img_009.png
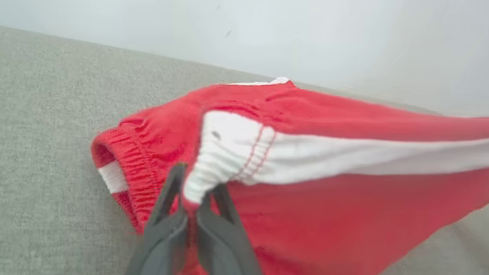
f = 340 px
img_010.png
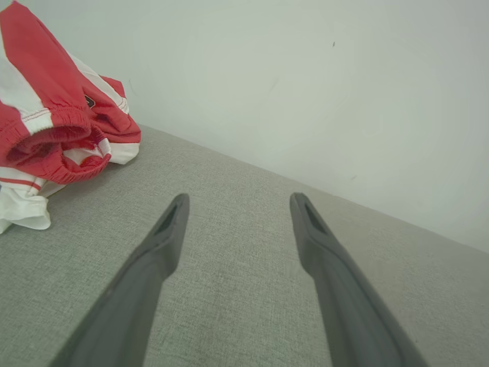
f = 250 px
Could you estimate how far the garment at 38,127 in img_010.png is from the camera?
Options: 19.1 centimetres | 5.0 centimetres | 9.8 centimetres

19.1 centimetres

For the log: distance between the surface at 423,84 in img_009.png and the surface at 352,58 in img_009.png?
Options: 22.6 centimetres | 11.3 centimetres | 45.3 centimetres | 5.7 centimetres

22.6 centimetres

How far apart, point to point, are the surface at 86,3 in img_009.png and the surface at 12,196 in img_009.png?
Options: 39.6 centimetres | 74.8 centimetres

39.6 centimetres

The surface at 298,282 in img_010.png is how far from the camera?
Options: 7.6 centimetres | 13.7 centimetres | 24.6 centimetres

24.6 centimetres

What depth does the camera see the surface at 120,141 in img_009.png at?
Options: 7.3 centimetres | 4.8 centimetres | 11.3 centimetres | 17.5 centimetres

17.5 centimetres

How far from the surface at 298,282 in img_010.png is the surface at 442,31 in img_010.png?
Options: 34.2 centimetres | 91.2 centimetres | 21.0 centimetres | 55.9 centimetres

55.9 centimetres

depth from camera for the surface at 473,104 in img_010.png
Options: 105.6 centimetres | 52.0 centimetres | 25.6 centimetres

52.0 centimetres

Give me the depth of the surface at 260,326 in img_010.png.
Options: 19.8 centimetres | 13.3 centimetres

19.8 centimetres

